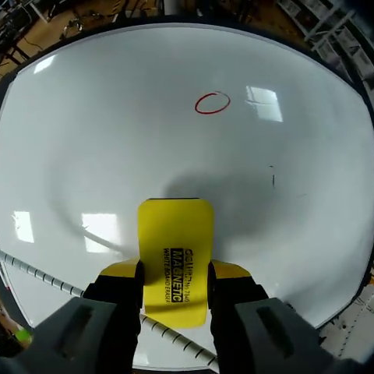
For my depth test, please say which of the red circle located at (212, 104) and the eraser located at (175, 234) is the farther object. The red circle.
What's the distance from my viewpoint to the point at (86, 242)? ~5.8 inches.
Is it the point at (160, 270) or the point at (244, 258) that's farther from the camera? The point at (244, 258).
